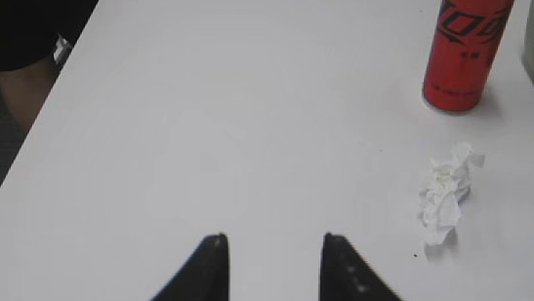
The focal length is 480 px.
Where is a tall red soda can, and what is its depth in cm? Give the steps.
Location: (468, 30)
Opposite edges: (437, 20), (500, 41)
Span in pixels = sqrt((500 - 437)^2 + (41 - 20)^2) = 66 px
True span: about 5.4 cm
Distance = focal length * true span / span in pixels = 480 * 5.4 / 66 = 39.3 cm
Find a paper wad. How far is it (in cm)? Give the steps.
Location: (447, 193)
Opposite edges: (425, 241), (464, 144)
Span in pixels = sqrt((464 - 425)^2 + (241 - 144)^2) = 105 px
True span: about 8.5 cm
Distance = focal length * true span / span in pixels = 480 * 8.5 / 105 = 38.9 cm
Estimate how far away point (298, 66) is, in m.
0.531
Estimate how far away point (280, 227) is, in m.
0.392
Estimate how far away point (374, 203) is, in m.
0.400
